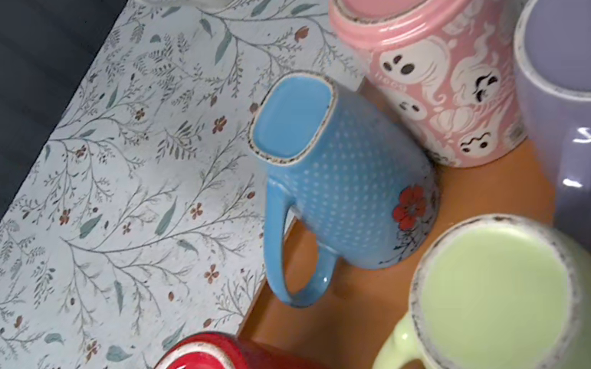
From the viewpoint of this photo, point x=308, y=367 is 28.2 cm away.
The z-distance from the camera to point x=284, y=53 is 46.3 cm.
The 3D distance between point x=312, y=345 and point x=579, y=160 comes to 18.9 cm.
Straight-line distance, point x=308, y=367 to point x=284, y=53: 27.3 cm.
